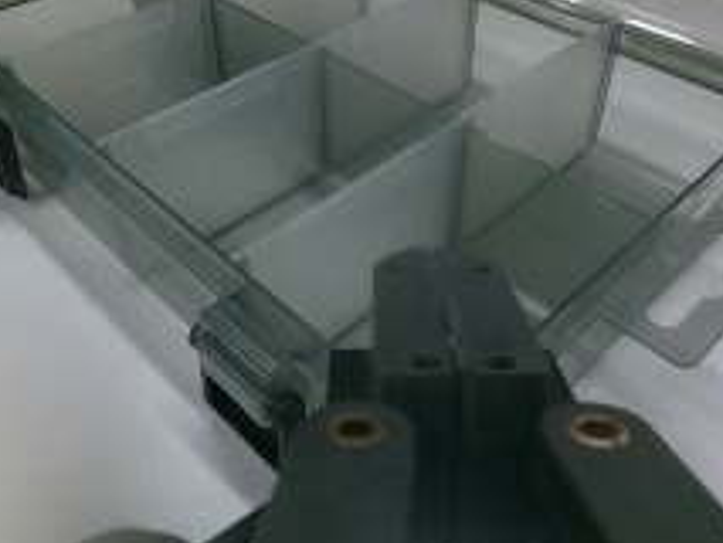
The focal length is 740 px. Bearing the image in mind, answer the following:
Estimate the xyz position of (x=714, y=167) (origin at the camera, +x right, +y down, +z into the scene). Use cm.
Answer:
(7.1, -2.1, 14.8)

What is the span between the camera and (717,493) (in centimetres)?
14.2

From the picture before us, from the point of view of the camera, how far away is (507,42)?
0.219 m

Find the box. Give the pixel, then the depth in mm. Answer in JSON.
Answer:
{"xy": [208, 144], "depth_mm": 176}

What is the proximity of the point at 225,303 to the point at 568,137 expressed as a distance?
4.52 inches

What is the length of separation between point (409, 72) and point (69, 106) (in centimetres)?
9.5

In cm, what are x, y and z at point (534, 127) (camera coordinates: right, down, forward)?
(4.3, -3.6, 18.5)

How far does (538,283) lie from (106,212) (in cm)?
9.9

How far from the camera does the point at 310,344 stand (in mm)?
100

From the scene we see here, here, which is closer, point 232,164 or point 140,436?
point 140,436

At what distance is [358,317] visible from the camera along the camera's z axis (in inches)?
6.55

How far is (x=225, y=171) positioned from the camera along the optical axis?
0.184 metres

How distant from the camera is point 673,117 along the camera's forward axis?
193mm

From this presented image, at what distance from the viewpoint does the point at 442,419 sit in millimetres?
79

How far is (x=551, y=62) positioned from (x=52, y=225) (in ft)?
0.453

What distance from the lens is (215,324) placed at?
0.132 meters

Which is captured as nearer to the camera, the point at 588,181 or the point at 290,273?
the point at 290,273

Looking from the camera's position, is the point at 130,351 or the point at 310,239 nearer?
the point at 310,239
